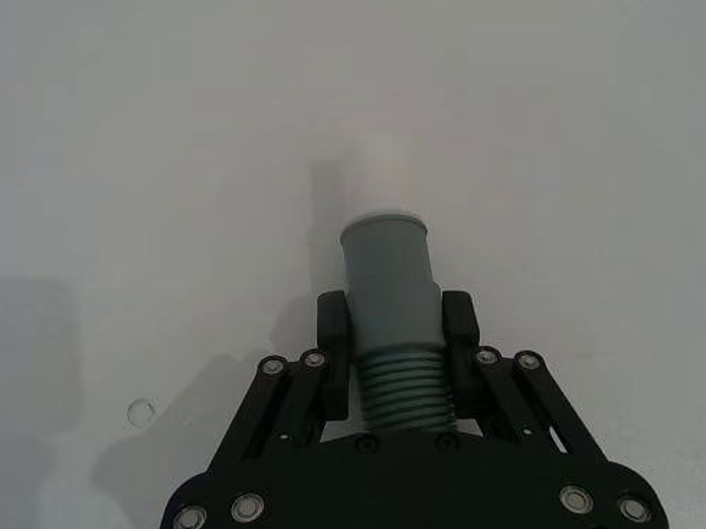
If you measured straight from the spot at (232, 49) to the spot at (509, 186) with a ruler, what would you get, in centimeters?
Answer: Roughly 12 centimeters.
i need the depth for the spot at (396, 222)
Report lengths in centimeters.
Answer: Roughly 17 centimeters.
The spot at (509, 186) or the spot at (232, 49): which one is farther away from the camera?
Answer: The spot at (232, 49).
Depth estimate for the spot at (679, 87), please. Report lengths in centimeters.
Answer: Roughly 20 centimeters.
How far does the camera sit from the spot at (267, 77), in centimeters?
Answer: Roughly 22 centimeters.
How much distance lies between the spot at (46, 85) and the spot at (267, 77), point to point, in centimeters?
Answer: Roughly 9 centimeters.
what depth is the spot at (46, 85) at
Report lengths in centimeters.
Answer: Roughly 22 centimeters.
